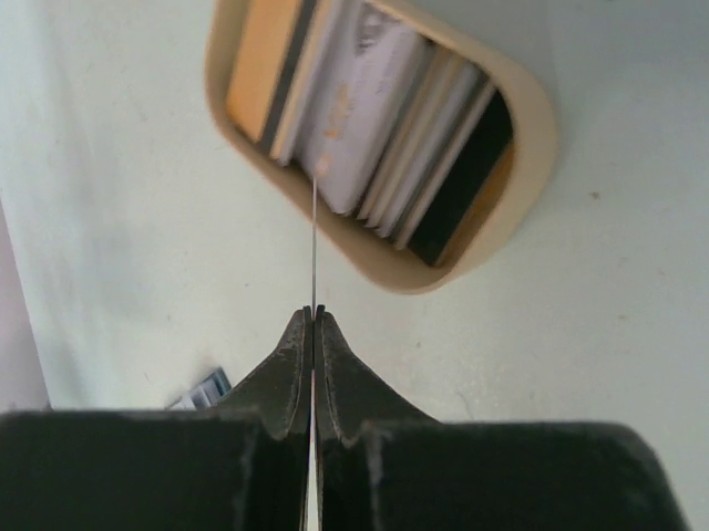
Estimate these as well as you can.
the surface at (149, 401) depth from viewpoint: 53.4 centimetres
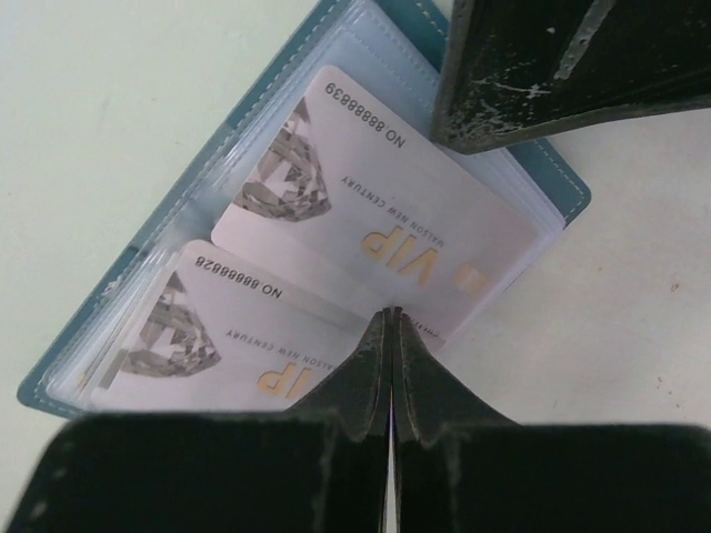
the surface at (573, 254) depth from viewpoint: 17.5 centimetres
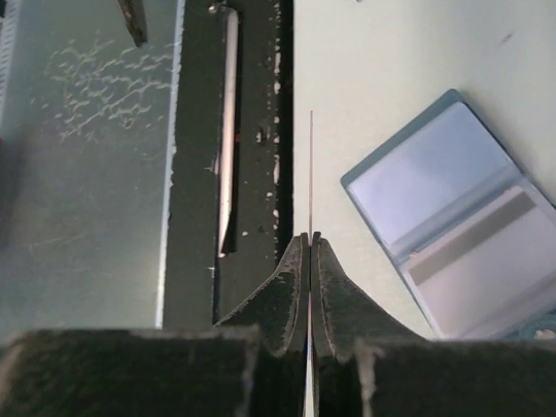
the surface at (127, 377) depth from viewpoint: 3.3 centimetres
